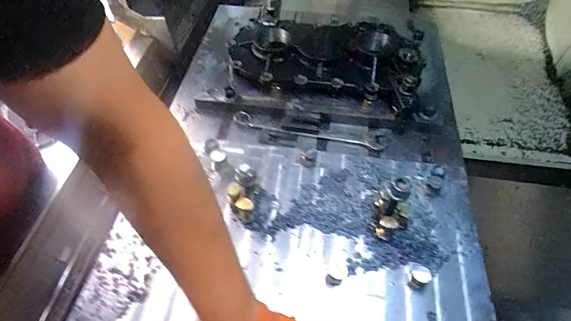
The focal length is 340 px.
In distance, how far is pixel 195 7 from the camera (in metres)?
1.125

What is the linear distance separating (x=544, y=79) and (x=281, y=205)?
4.652 feet

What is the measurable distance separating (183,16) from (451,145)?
3.148ft

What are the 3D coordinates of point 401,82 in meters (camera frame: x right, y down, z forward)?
(0.225, -0.152, 0.661)

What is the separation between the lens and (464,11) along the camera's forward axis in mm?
1523

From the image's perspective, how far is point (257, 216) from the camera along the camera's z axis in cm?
54.7

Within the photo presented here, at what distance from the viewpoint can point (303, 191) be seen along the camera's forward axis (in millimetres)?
575

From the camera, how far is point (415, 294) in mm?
471

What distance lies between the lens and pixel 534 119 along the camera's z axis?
1.316 meters

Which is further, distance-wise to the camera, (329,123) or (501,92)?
(501,92)

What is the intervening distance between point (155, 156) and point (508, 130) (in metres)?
1.415

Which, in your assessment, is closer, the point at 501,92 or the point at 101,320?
the point at 101,320

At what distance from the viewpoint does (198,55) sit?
0.866m

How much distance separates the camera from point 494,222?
3.268 ft

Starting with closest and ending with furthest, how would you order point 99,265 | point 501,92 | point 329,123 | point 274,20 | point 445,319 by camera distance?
point 445,319 → point 99,265 → point 329,123 → point 274,20 → point 501,92

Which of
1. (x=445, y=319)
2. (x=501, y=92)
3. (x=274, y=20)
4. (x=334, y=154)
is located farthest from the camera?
(x=501, y=92)

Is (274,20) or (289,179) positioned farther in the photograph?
(274,20)

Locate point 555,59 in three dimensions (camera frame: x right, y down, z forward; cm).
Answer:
(113.4, -42.7, 143.1)

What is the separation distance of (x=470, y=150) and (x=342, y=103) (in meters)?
0.819

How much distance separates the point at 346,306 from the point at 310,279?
0.060m

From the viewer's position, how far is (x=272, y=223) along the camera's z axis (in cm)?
53.9

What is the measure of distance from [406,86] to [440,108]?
0.084 metres

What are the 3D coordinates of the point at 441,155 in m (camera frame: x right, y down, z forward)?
(0.281, -0.008, 0.616)
